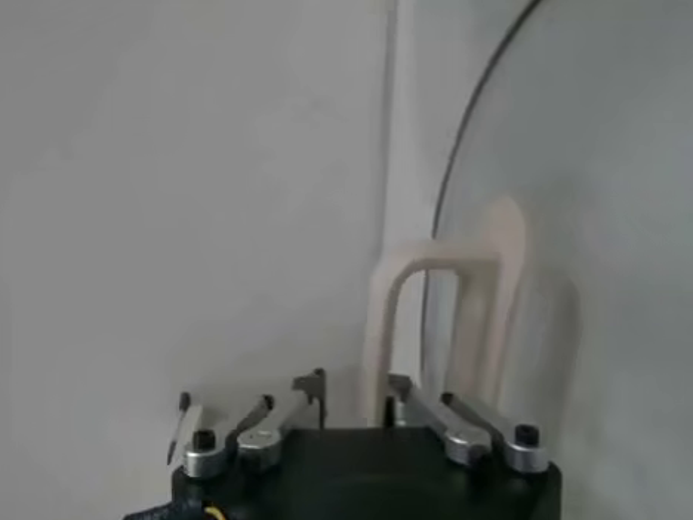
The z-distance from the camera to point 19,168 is 0.441 m.
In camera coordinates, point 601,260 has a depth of 0.170 m.
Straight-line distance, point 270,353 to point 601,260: 0.420 m.
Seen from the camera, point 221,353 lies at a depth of 0.530 m.
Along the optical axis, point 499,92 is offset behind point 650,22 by 0.096 m.
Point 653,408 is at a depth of 0.147 m.
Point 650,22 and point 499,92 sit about 0.098 m from each other.
